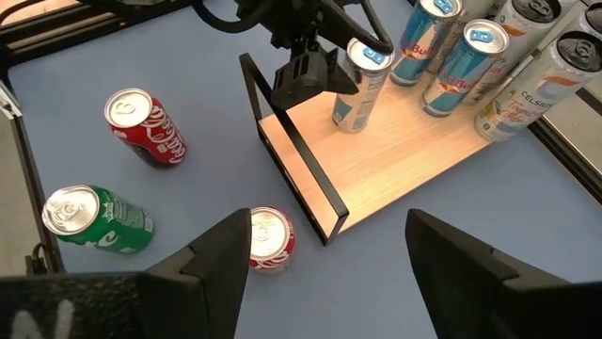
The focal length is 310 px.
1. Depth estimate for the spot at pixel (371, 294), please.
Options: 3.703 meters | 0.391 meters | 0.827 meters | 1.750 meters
0.391 meters
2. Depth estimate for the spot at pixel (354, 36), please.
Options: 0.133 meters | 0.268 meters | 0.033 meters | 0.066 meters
0.268 meters
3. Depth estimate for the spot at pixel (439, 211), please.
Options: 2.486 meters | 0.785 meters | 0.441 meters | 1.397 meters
0.441 meters
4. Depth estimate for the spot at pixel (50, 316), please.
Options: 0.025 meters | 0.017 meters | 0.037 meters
0.037 meters
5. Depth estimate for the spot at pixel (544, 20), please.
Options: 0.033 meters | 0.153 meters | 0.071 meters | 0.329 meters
0.329 meters
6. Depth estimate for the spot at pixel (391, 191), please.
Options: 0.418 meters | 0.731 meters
0.418 meters
